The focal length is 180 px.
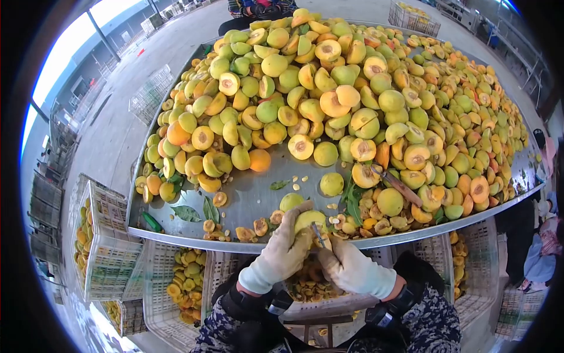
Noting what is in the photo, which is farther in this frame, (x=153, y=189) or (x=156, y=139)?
(x=156, y=139)

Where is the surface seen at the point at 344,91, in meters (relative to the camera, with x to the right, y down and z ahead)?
(0.102, -0.184, 0.340)

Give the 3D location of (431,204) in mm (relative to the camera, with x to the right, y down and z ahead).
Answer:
(307, 58, 324)

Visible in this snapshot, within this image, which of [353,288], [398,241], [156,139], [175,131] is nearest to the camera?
[353,288]

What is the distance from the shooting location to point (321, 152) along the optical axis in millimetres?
417

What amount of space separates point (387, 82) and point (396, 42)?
0.56 metres

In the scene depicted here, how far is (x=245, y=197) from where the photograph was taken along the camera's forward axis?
431 mm

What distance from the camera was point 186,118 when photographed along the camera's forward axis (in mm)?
378

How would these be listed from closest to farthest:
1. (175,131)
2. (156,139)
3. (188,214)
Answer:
1. (175,131)
2. (188,214)
3. (156,139)

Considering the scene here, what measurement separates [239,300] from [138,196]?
0.54 meters

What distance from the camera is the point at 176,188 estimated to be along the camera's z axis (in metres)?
0.45

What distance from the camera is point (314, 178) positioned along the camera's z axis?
427 millimetres

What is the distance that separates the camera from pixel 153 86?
41.46 inches

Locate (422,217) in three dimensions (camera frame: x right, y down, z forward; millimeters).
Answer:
(277, 84, 318)

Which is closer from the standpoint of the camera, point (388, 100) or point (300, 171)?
point (388, 100)

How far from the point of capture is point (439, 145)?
34.9 cm

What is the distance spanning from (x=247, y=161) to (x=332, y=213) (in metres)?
0.23

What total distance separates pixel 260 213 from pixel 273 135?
189 millimetres

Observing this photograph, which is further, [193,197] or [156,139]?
[156,139]

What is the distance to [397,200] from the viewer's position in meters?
0.34

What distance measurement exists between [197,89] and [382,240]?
0.59 meters

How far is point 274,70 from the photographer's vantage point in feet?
1.24

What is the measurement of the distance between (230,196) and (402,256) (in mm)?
597
